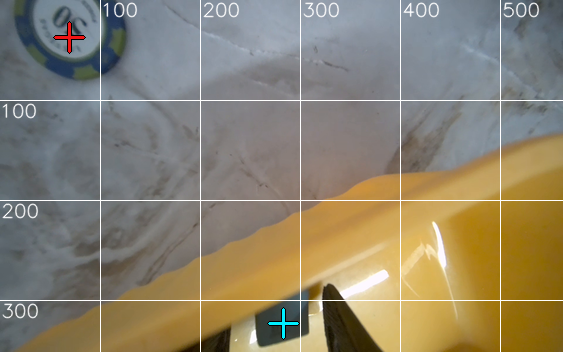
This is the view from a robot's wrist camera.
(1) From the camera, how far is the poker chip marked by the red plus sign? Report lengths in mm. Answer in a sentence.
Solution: Along the camera's viewing axis, the poker chip marked by the red plus sign is 80 millimeters out.
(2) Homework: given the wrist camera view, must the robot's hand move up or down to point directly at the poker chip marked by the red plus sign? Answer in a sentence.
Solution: Judging by the wrist camera, the tool tip reaches alignment with the poker chip marked by the red plus sign by moving up.
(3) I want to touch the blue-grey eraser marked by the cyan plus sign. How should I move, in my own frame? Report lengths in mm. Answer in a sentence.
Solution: The arm brings its fingertips to the blue-grey eraser marked by the cyan plus sign by translating the gripper 2 millimeters right, 4 millimeters down and 10 millimeters back.
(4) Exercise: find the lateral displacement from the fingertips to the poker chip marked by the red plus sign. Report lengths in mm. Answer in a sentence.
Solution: Taken left-right from the claw, the poker chip marked by the red plus sign is located 84 millimeters left.
